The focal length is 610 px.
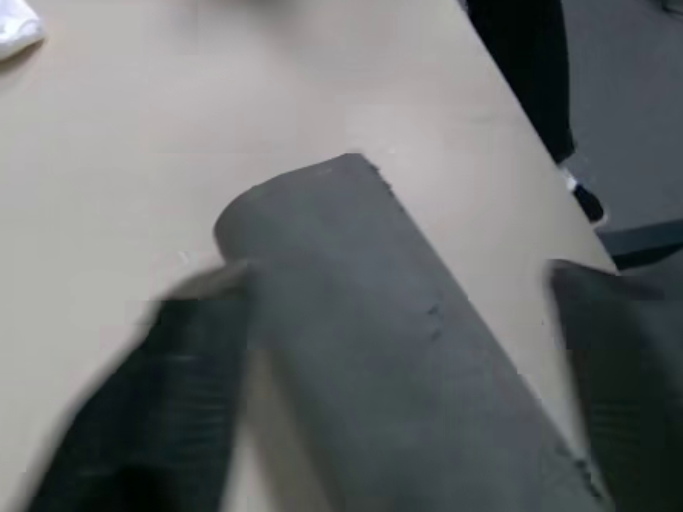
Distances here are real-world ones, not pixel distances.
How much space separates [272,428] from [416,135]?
130 millimetres

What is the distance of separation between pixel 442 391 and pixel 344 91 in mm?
157

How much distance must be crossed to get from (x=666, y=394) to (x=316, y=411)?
0.099m

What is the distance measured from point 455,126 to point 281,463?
0.490ft

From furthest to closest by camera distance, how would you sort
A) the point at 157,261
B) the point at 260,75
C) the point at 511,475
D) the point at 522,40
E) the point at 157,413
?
the point at 522,40 → the point at 260,75 → the point at 157,261 → the point at 511,475 → the point at 157,413

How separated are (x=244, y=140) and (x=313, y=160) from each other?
0.104 feet

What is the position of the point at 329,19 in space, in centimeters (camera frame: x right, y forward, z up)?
(-0.6, 29.7, 11.8)

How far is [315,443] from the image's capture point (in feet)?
0.503

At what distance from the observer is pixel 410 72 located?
10.65 inches

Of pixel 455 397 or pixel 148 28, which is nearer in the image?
pixel 455 397

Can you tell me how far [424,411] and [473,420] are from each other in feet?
0.039

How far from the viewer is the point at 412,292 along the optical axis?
0.552 feet

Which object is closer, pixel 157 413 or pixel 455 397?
pixel 157 413

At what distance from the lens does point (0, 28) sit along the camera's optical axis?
0.918 ft

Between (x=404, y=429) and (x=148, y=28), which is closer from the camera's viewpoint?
(x=404, y=429)

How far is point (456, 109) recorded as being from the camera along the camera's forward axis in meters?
0.255

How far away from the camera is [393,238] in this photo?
181 millimetres

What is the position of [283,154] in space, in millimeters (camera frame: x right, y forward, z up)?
(-23, 243, 41)

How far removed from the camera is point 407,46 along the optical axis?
11.08 inches

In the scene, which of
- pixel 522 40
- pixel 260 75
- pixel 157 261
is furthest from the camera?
pixel 522 40

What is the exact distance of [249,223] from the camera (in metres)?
0.186

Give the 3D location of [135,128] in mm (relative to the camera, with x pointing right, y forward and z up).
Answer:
(-87, 257, 55)

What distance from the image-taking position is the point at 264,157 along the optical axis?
0.242 metres
